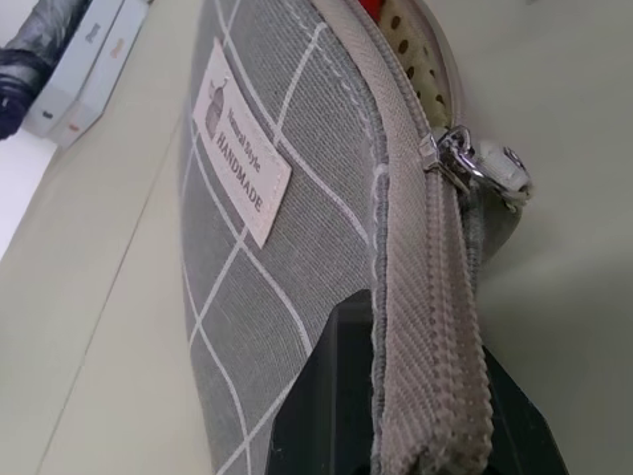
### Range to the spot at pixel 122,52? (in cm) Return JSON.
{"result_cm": 59.0}

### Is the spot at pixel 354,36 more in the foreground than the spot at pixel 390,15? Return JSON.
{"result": true}

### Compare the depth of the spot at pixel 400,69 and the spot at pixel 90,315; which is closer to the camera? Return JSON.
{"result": "spot at pixel 400,69"}

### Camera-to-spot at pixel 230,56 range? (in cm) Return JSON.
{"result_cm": 15.2}

